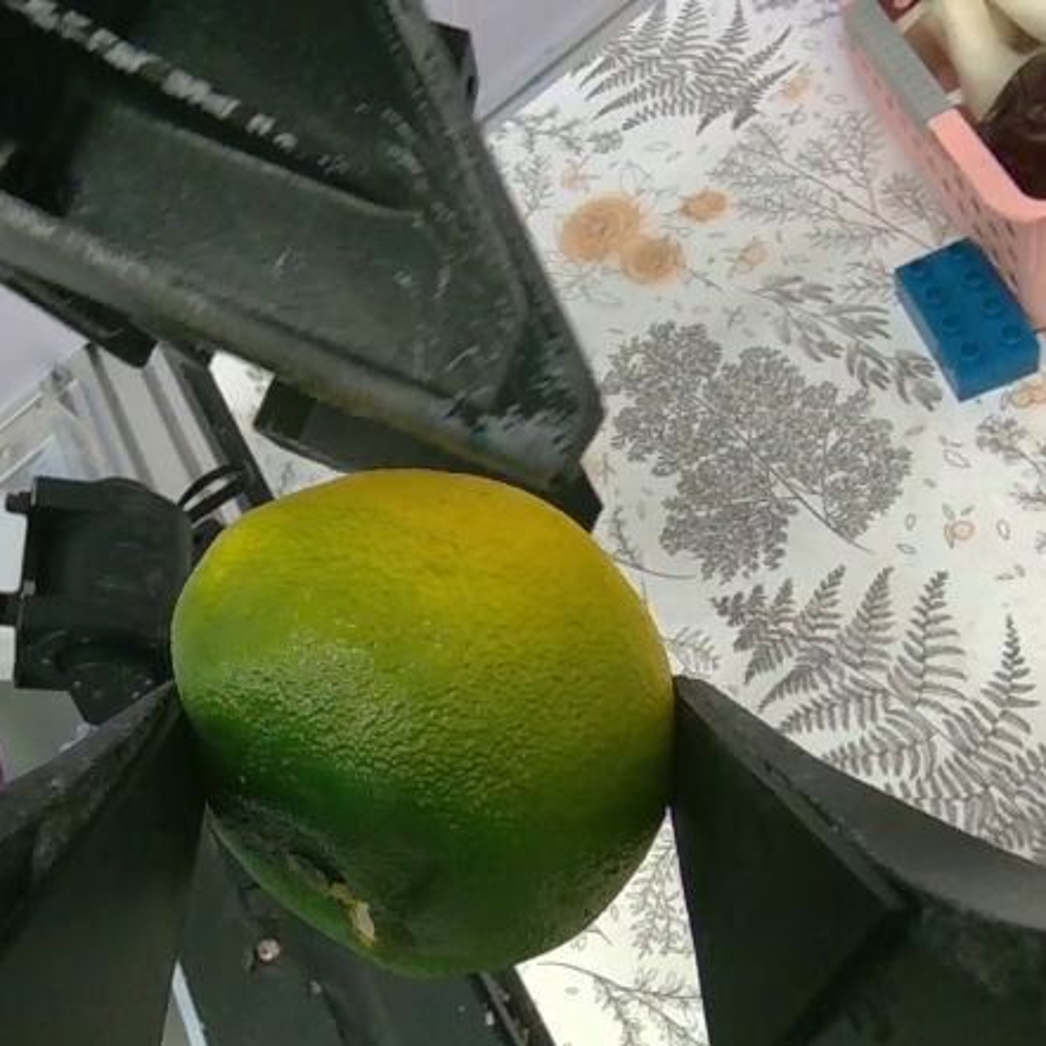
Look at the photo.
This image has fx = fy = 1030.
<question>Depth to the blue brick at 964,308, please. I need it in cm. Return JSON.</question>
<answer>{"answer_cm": 41.3}</answer>
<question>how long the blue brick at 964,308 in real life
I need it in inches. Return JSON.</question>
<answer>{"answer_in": 2.6}</answer>
